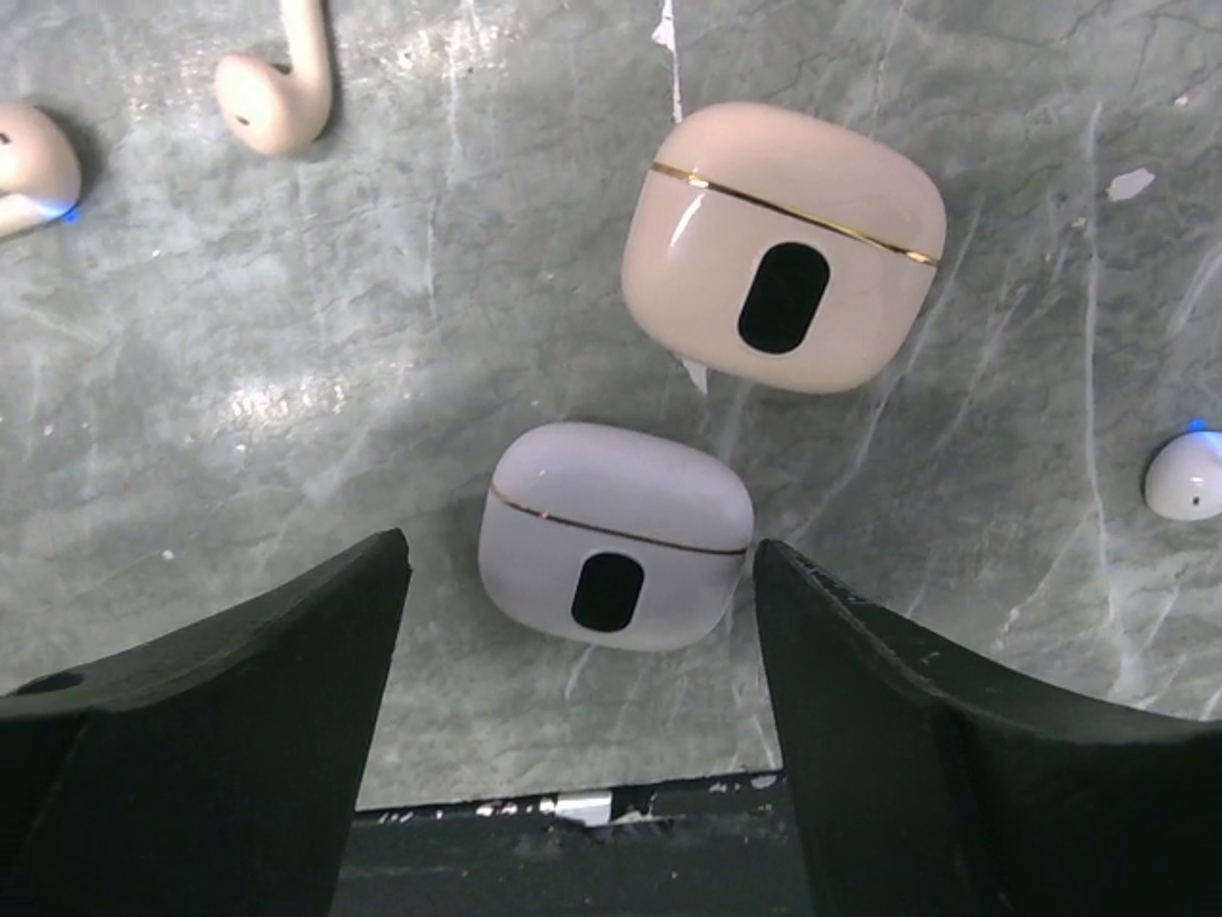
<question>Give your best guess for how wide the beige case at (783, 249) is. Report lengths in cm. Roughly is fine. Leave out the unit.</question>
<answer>5</answer>
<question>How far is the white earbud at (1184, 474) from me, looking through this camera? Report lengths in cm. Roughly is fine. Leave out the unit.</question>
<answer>16</answer>
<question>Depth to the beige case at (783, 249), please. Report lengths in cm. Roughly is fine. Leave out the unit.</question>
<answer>12</answer>
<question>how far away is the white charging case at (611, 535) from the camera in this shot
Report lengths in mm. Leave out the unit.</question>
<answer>142</answer>
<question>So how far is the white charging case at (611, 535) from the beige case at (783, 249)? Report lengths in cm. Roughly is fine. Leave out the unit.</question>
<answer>6</answer>
